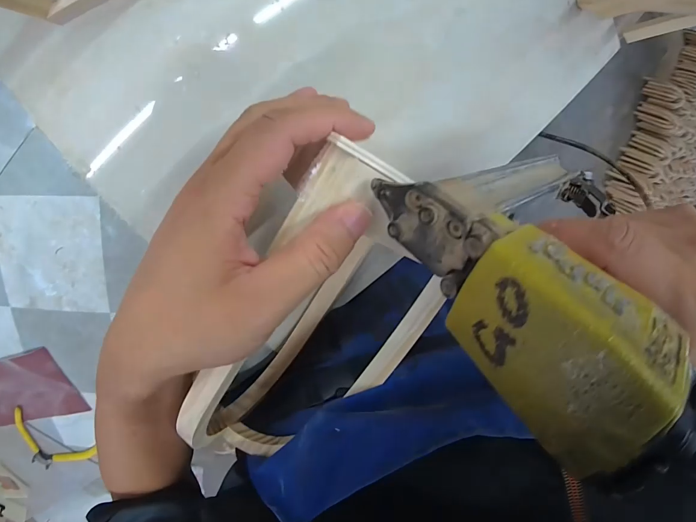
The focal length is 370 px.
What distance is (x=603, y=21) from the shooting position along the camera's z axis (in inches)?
12.74

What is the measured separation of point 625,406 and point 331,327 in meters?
0.28

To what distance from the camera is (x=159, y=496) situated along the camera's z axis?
239 mm

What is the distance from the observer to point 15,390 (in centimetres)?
25.5

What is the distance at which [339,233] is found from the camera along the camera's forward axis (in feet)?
0.52

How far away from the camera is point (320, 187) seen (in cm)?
16.4

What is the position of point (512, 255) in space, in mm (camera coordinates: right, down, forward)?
(50, -1, 105)

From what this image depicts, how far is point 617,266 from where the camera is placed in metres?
0.11

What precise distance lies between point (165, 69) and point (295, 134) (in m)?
0.14

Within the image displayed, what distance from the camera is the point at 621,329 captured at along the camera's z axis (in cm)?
8.2

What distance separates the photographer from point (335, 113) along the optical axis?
15.8cm

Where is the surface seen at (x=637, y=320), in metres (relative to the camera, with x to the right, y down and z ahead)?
(0.087, 0.020, 0.085)

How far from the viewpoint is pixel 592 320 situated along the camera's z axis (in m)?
0.09

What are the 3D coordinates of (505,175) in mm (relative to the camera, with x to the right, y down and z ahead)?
(85, -44, 182)
